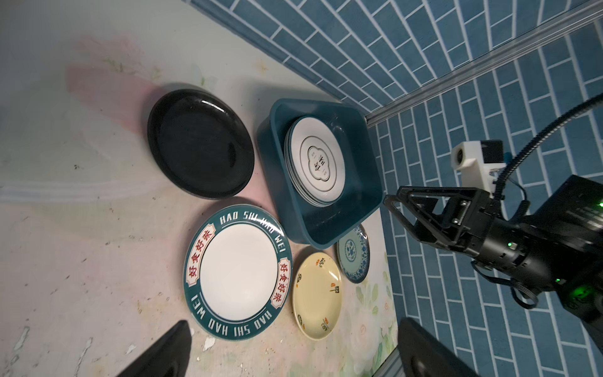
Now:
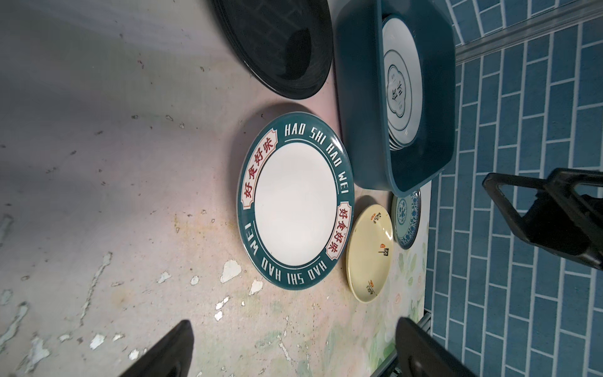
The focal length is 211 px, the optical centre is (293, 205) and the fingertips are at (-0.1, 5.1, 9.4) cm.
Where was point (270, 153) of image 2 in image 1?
[210, 240]
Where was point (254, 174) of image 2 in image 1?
[197, 259]
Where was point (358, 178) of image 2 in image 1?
[291, 237]
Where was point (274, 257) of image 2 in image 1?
[221, 317]
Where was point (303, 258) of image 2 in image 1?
[248, 312]
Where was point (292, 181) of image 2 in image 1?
[233, 254]
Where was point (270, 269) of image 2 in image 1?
[217, 327]
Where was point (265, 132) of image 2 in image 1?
[202, 227]
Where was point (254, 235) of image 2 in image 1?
[201, 303]
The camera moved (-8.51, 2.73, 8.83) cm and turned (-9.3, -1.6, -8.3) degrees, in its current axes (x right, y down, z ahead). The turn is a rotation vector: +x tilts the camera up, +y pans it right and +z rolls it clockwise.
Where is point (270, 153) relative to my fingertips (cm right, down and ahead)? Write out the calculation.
In image 1: (210, 240)
Lens distortion: small
Without the rotation = (210, 240) rotated by (9.3, 1.6, 8.3) degrees = (216, 194)
Parallax in x = 216 − 270 = -54 px
Pixels from centre = 216 − 293 = -77 px
Depth = (focal length × move right − pixels from centre × move ahead) ÷ parallax = (211 × (-8.51) − (-77) × 8.83) ÷ (-54) = (-1795.61 − (-679.91)) ÷ (-54) = -1115.7 ÷ (-54) = 20.7 cm
Right of the camera ≈ -2.2 cm
Down from the camera ≈ -4.8 cm
Offset = (right, down, depth) − fingertips = (-2.2, -4.8, 20.7) − (-0.1, 5.1, 9.4) = (-2.1, -9.9, 11.3) cm
Between the fingers? no
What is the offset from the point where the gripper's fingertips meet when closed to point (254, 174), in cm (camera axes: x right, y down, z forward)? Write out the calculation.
In image 1: (197, 259)
Lens distortion: small
Without the rotation = (197, 259) rotated by (9.3, 1.6, 8.3) degrees = (202, 210)
Parallax in x = 202 − 254 = -52 px
Pixels from centre = 202 − 293 = -91 px
Depth = (focal length × move right − pixels from centre × move ahead) ÷ parallax = (211 × (-8.51) − (-91) × 8.83) ÷ (-52) = (-1795.61 − (-803.53)) ÷ (-52) = -992.08 ÷ (-52) = 19.1 cm
Right of the camera ≈ -3.6 cm
Down from the camera ≈ -2.6 cm
Offset = (right, down, depth) − fingertips = (-3.6, -2.6, 19.1) − (-0.1, 5.1, 9.4) = (-3.5, -7.7, 9.7) cm
Between the fingers? no
